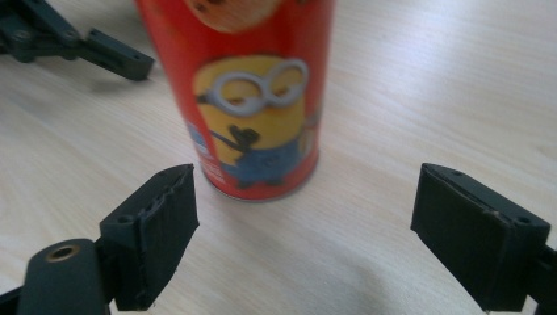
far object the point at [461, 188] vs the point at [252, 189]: the point at [252, 189]
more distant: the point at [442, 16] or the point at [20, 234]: the point at [442, 16]
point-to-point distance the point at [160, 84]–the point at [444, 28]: 23.7 cm
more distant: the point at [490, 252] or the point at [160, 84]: the point at [160, 84]
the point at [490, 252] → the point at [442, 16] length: 26.0 cm
